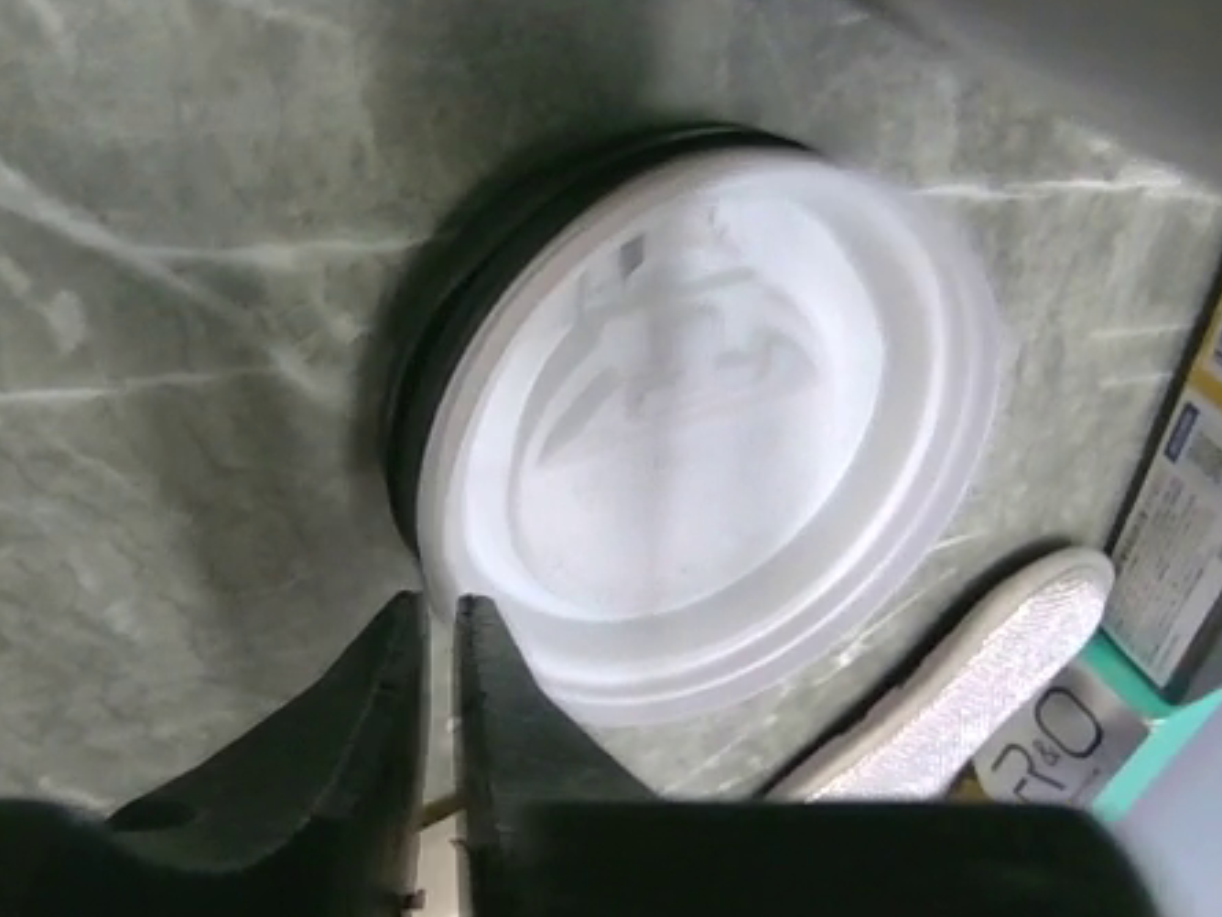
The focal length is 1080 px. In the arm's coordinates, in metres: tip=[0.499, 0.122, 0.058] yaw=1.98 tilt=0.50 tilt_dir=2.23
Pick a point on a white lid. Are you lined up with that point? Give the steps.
White lid: pixel (709, 435)
Going straight down, the gripper lands at: (325, 441)
Offset right in the picture: about 0.063 m
Offset up in the picture: about -0.009 m
Picture right, in the arm's axes = (cos(yaw), sin(yaw)) = (cos(1.98), sin(1.98)) = (-0.398, 0.917)
Picture up, in the arm's axes = (-sin(yaw), cos(yaw)) = (-0.917, -0.398)
Move = offset right * picture right + offset up * picture up = 0.063 * (-0.398, 0.917) + (-0.009) * (-0.917, -0.398) = (-0.017, 0.061) m
New position = tip + move = (0.499, 0.122) + (-0.017, 0.061) = (0.482, 0.183) m
Length of the move = sqrt((-0.017)^2 + 0.061^2) = 0.063 m
Lined up (within 0.02 m)? 0.063 >= 0.02, so no
